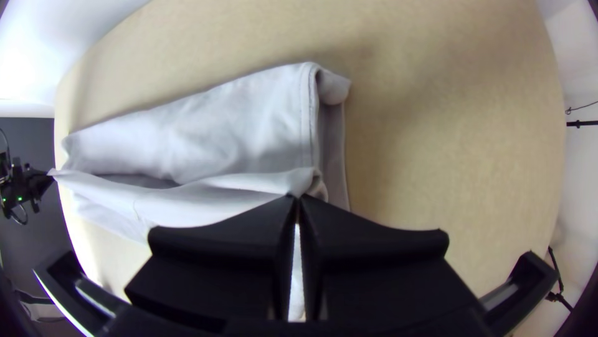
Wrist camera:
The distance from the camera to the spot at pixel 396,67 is 15.1 cm.
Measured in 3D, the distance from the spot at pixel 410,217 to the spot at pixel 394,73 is 11.8 cm.
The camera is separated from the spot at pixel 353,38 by 15.7 cm.
